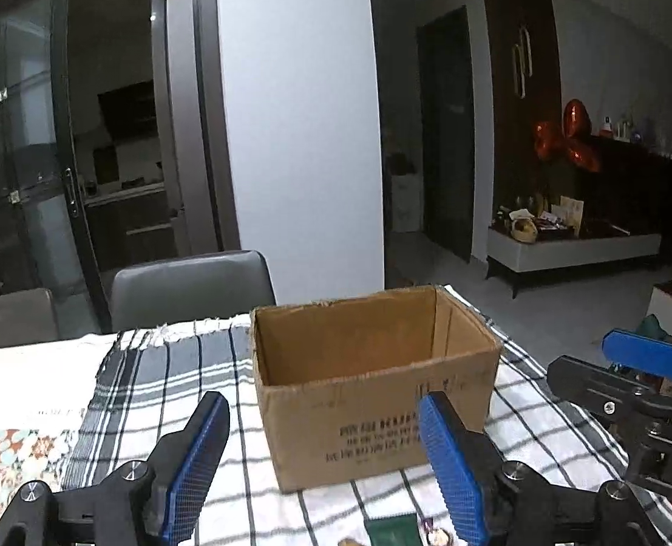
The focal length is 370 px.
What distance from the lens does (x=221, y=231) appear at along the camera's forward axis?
1.441 m

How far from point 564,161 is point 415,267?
4.806ft

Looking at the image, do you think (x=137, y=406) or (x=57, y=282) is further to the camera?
(x=57, y=282)

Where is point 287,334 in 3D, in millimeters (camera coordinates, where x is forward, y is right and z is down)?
(432, -57, 72)

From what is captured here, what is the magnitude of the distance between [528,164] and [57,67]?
284.6 cm

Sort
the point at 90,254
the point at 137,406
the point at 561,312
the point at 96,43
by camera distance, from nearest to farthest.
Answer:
the point at 137,406 < the point at 90,254 < the point at 561,312 < the point at 96,43

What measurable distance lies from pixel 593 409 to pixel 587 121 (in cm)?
305.2

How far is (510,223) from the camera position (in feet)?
7.478

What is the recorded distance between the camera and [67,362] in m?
0.583

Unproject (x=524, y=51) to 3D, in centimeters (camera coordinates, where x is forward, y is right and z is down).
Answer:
(202.3, 131.2, -156.5)

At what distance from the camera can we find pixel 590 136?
225.4cm

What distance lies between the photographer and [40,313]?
66.9 centimetres

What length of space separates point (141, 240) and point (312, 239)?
233.9 centimetres

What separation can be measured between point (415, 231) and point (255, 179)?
2634 millimetres

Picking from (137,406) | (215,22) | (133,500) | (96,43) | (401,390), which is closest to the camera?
(133,500)

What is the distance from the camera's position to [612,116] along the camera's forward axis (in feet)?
7.760

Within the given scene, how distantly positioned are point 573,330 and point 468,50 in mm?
2107

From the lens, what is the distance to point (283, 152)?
1366 mm

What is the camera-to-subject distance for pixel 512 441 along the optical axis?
386mm

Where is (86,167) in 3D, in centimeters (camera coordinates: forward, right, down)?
(306.9, -250.3, -112.2)

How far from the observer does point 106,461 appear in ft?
1.211

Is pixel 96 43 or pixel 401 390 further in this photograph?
pixel 96 43

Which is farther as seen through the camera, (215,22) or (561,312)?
(561,312)
